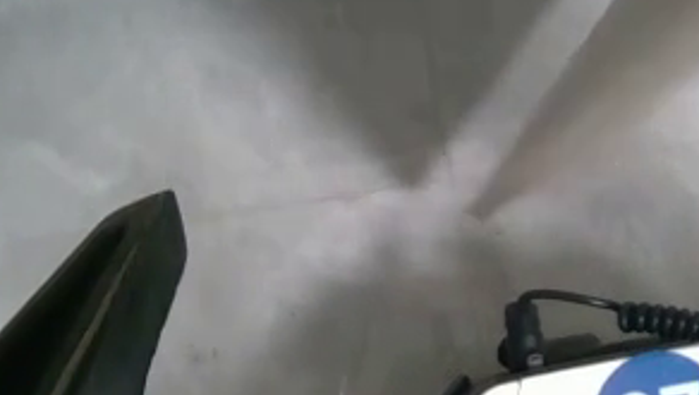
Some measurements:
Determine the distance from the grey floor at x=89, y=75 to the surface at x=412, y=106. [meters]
0.299 m
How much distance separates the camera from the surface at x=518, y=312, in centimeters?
54.1 cm
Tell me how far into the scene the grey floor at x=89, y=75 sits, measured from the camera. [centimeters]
75.0 cm
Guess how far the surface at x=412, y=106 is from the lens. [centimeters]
76.2 cm
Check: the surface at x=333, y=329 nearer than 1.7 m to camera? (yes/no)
Yes
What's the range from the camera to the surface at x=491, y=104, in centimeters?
76.7 cm
